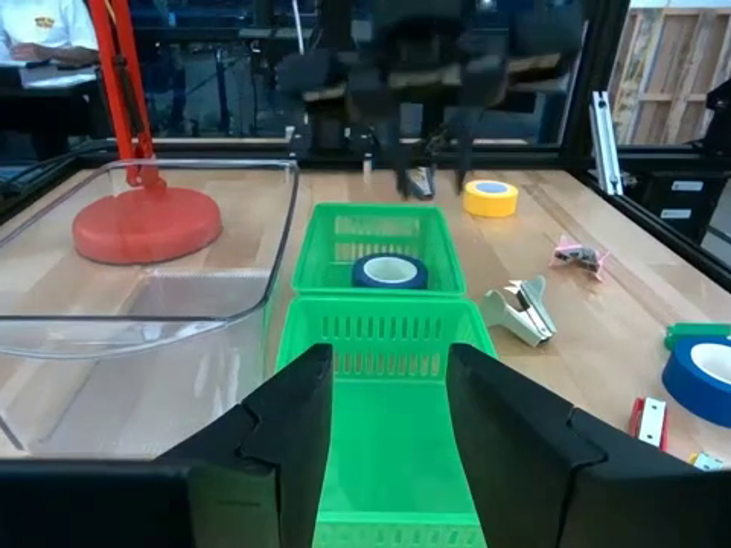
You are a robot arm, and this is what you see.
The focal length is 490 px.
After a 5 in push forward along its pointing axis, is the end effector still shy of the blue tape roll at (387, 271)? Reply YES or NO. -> YES
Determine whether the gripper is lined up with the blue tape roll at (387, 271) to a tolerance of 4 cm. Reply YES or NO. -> NO
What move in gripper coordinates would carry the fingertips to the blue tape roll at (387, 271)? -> 1.0 in right / 3.0 in down / 11.3 in forward
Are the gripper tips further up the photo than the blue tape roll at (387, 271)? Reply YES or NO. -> NO
